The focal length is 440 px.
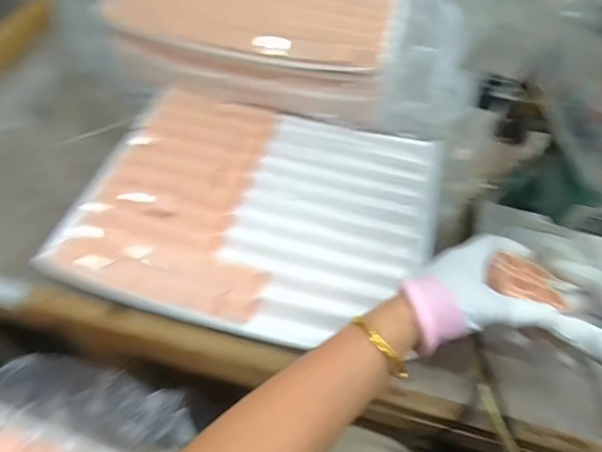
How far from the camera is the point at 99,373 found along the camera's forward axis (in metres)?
0.59

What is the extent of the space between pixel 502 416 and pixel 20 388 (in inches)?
22.94

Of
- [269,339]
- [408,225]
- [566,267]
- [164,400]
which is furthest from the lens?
[164,400]

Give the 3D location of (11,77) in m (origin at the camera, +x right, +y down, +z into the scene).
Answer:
(-0.401, -0.206, 0.613)

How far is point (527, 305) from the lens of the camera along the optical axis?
1.106 feet

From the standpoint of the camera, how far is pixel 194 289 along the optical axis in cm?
44.4

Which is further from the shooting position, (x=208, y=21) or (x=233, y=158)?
(x=208, y=21)

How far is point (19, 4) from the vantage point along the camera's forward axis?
0.61 metres

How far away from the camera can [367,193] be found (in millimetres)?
539

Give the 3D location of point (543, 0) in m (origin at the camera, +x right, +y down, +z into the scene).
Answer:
(0.407, -0.377, 0.724)

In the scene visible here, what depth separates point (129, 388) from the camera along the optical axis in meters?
0.58

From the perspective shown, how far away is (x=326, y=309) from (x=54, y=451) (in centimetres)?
25.9

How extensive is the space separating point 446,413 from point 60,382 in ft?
1.61

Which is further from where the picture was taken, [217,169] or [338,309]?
[217,169]

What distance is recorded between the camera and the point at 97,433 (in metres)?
0.56

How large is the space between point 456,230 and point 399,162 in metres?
0.11

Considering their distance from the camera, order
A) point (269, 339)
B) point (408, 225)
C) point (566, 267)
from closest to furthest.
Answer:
point (566, 267)
point (269, 339)
point (408, 225)

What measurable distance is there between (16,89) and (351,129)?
0.47 m

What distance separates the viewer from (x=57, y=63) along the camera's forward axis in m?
0.63

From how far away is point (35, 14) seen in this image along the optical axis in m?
0.62

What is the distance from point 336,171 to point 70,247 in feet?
1.04

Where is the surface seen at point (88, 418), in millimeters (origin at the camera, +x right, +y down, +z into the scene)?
(-271, 247, 565)

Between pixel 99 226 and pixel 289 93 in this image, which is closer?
pixel 99 226
